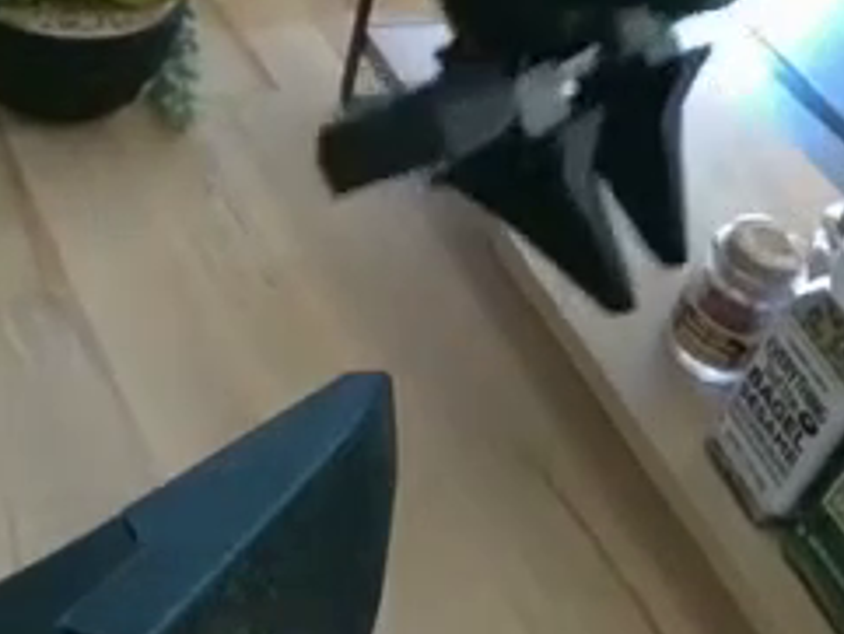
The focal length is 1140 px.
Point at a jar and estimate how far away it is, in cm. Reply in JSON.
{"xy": [740, 288], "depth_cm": 43.7}
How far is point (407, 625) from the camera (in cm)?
37.7
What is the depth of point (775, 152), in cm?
59.2
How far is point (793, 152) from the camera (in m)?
0.597
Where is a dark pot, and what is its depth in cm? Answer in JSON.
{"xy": [54, 78], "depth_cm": 47.5}
